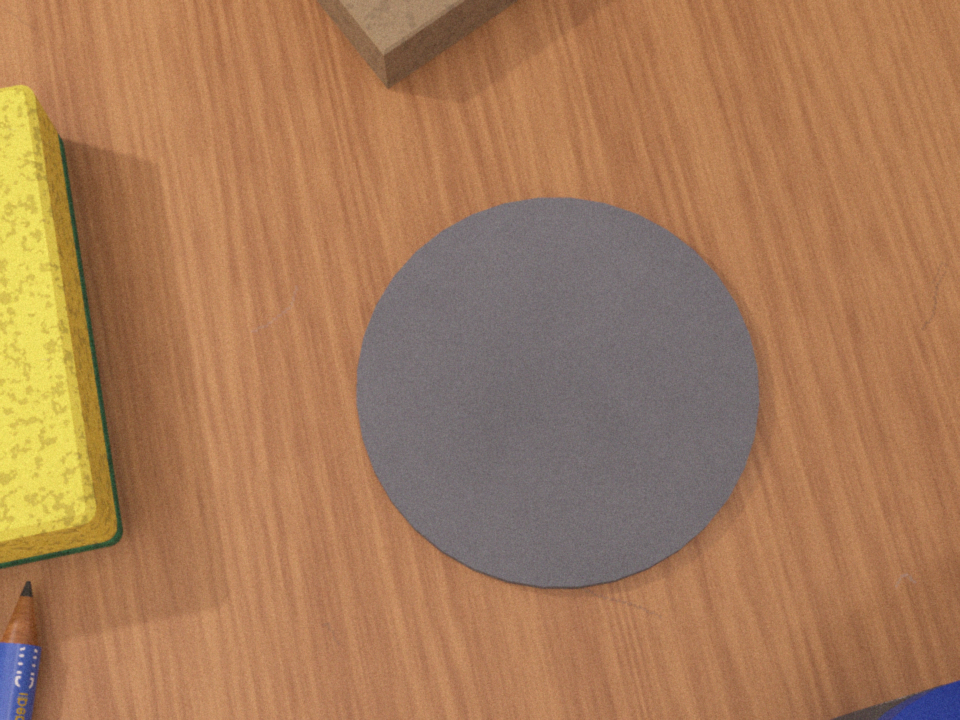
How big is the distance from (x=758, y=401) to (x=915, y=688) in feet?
0.26

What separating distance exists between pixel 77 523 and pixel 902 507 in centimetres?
20.0

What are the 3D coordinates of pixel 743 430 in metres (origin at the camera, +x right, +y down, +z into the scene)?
(0.066, 0.018, 0.413)

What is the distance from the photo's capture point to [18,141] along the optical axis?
40.2 cm

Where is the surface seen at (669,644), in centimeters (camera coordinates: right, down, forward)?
(4.6, 6.9, 40.3)

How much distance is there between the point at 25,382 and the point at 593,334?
140mm

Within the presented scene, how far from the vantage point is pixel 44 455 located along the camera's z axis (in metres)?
0.38

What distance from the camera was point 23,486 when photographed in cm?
37.9

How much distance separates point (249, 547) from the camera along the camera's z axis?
1.342 feet

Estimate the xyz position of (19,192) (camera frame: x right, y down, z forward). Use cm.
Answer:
(-11.1, -4.0, 39.9)

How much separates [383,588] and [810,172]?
15.6 cm

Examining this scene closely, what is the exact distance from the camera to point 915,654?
402 mm

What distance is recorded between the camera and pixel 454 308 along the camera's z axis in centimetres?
42.2

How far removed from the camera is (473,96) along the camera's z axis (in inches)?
17.41

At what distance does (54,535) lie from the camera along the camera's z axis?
1.258 ft

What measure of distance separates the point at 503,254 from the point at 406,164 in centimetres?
3.7

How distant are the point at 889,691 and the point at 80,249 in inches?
9.14

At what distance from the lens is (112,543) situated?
406mm
